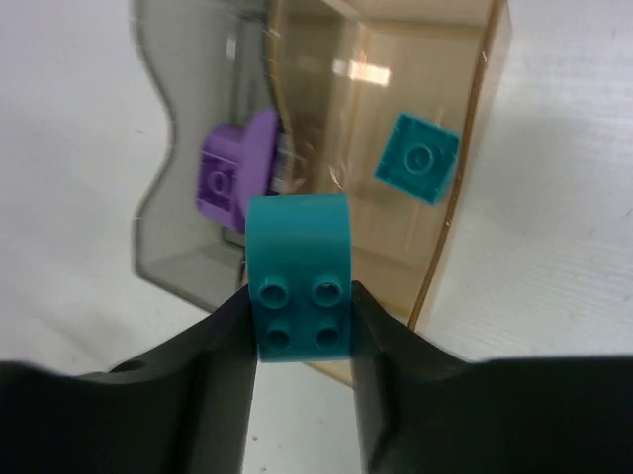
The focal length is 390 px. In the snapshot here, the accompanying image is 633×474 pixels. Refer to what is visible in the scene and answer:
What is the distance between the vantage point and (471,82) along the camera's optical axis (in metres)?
0.177

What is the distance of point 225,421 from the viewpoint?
88mm

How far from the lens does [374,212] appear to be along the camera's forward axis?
0.213m

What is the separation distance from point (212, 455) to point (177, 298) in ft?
0.840

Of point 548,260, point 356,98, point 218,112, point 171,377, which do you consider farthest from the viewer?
point 218,112

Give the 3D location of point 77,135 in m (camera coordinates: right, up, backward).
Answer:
(-0.209, 0.090, -0.335)

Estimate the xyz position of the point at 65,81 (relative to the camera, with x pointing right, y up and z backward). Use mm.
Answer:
(-214, 134, -327)

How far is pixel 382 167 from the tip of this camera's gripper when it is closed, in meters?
0.072

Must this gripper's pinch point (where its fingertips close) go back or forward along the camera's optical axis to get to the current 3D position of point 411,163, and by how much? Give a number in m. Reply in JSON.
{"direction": "forward", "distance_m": 0.025}

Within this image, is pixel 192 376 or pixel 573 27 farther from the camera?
pixel 573 27

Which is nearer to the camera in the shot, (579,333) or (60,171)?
(579,333)

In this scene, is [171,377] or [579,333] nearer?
[171,377]

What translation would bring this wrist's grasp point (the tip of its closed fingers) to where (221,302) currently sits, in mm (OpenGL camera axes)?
(-68, -28, -143)

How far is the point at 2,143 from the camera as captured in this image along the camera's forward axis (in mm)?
405

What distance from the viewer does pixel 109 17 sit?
11.18 inches

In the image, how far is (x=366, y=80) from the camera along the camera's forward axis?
20.0cm

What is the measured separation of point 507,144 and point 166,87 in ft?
0.733

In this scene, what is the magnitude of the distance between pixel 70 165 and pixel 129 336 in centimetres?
16.6

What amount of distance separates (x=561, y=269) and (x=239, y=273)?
0.193m

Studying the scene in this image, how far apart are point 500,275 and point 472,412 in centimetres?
16.9

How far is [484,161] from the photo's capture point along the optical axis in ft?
0.596

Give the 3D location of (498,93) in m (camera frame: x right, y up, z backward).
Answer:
(0.080, 0.065, -0.172)

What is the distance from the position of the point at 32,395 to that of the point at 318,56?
0.184 m

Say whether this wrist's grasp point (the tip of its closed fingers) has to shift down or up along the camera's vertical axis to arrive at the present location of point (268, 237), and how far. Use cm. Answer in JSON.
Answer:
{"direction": "up", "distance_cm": 2.0}

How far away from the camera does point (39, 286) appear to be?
436mm

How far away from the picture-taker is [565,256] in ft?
0.569

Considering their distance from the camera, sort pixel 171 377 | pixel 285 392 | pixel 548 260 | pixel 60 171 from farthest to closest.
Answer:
pixel 60 171, pixel 285 392, pixel 548 260, pixel 171 377
